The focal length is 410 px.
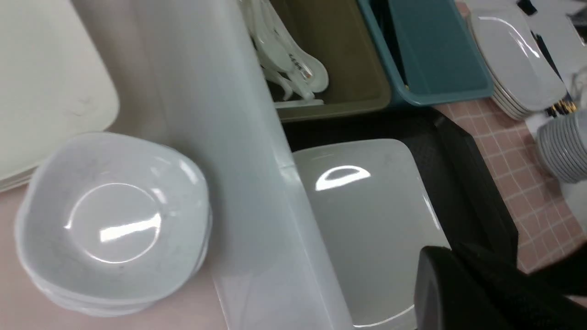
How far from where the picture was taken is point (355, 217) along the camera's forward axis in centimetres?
52.0

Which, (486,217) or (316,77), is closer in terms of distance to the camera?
(316,77)

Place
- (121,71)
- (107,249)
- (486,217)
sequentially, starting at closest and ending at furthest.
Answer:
(107,249), (121,71), (486,217)

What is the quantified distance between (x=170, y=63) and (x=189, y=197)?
14.9cm

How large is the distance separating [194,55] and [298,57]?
20.1 cm

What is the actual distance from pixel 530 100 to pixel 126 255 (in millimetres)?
789

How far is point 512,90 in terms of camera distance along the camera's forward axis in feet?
2.59

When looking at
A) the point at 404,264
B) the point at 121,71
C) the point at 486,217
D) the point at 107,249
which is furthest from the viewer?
the point at 486,217

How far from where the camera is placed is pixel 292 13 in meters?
0.60

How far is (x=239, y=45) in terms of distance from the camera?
33.7 cm

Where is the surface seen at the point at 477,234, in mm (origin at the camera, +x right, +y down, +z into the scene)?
(276, 98, 630)

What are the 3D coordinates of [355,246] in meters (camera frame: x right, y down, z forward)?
(0.072, 0.093, 0.503)

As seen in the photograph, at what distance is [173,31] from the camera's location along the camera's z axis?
0.40m

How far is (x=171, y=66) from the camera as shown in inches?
16.24

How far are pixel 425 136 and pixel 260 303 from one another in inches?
16.61

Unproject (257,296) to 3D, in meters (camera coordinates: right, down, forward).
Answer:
(-0.032, 0.107, 0.352)

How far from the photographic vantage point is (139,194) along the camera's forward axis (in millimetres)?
347

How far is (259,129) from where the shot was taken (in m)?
0.32

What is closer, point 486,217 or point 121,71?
point 121,71

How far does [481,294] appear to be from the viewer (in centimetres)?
9.3

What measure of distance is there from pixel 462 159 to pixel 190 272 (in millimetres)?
502

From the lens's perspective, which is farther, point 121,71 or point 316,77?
point 316,77

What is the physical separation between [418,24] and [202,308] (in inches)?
23.52
